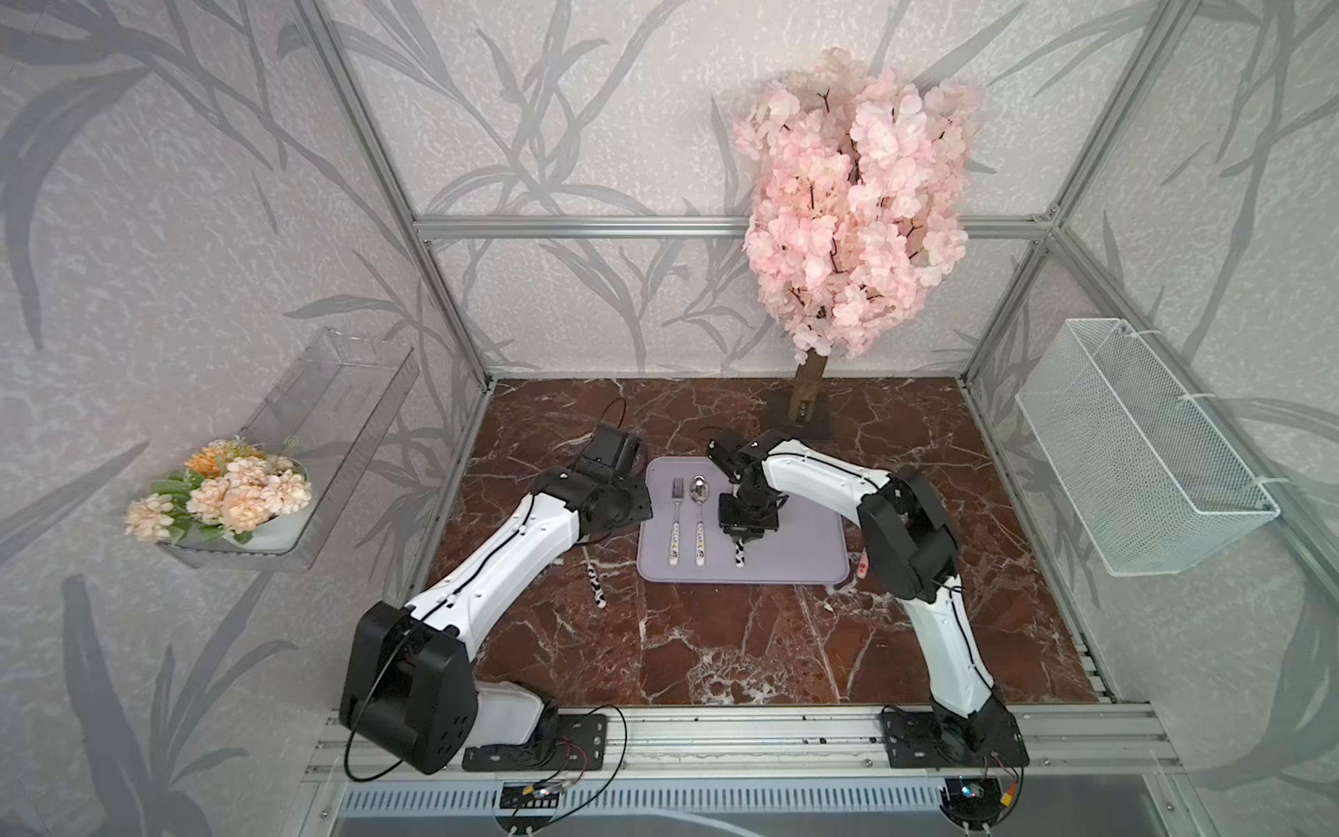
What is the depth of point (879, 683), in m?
0.81
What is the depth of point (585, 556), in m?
0.94
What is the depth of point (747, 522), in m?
0.86
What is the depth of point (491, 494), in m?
1.03
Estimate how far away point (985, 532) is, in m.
0.98
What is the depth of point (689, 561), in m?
0.93
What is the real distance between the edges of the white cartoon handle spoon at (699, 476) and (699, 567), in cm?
17.7
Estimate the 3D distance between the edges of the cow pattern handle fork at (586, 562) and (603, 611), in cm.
9.0
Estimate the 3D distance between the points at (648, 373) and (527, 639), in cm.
65.3
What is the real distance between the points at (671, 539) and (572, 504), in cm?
41.6
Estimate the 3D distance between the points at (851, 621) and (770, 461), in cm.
36.2
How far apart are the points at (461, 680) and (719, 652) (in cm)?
49.9
